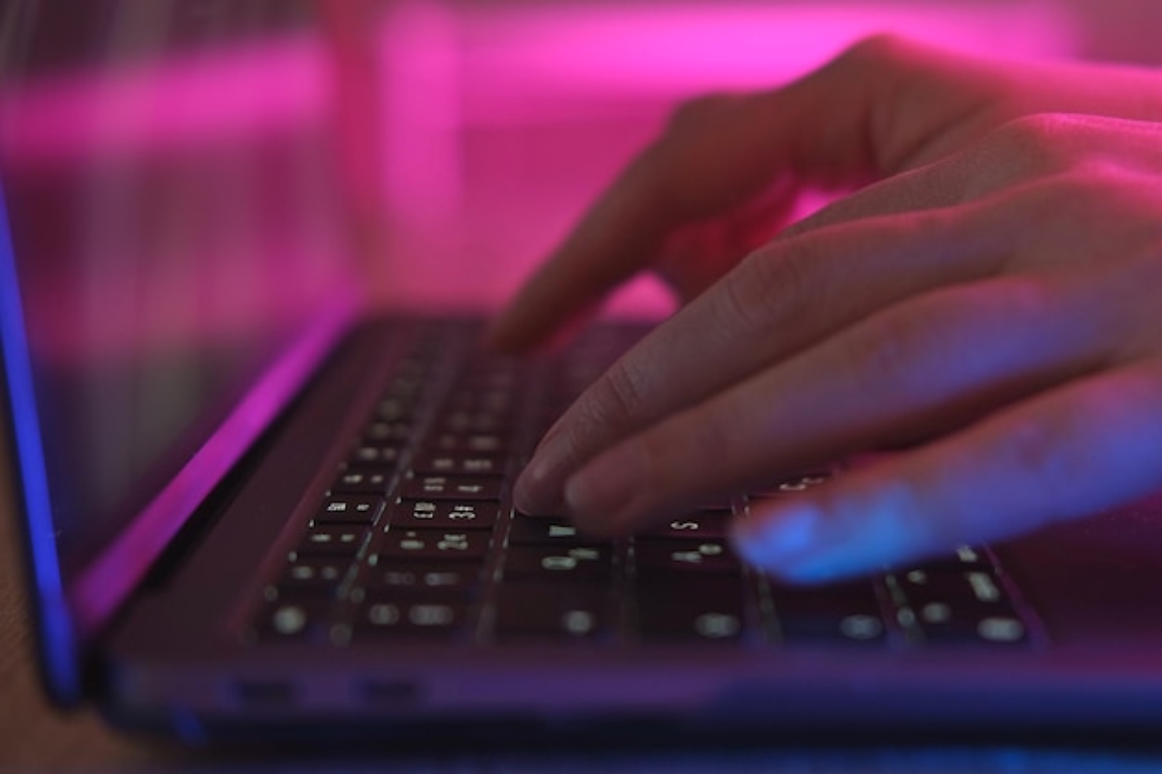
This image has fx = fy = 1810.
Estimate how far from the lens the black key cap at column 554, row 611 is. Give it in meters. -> 0.266
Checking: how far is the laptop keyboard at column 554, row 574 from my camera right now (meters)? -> 0.279
